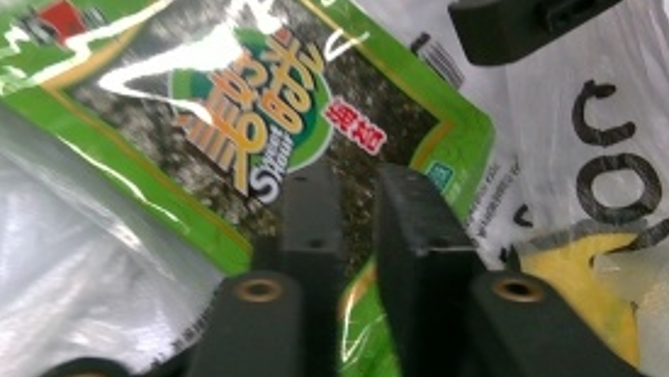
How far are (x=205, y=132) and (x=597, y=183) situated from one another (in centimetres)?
13.8

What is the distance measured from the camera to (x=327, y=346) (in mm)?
79

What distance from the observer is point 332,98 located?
0.550ft

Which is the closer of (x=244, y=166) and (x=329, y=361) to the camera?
(x=329, y=361)

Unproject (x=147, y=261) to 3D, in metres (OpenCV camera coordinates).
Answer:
(-0.051, 0.020, 0.141)

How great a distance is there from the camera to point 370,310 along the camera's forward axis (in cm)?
14.2

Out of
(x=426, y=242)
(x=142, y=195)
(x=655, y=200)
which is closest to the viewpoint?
(x=426, y=242)

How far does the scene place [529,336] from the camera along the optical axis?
63 millimetres

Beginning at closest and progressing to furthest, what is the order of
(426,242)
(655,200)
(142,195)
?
(426,242)
(142,195)
(655,200)

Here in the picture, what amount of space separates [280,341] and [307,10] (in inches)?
5.43

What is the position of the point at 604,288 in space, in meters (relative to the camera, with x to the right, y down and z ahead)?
(0.090, 0.034, 0.182)

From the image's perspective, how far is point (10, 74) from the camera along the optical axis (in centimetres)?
12.2

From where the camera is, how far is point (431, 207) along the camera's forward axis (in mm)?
90

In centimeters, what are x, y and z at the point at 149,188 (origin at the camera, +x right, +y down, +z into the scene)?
(-4.6, 0.0, 12.8)

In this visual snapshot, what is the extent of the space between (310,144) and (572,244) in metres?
0.103

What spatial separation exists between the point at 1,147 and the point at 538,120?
0.585 feet

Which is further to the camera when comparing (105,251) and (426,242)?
(105,251)

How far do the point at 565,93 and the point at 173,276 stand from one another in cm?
15.2

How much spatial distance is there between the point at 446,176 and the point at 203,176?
79 mm

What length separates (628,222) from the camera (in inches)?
7.29

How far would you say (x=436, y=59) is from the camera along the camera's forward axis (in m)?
0.216

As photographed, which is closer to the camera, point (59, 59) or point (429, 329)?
point (429, 329)

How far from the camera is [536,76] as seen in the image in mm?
205
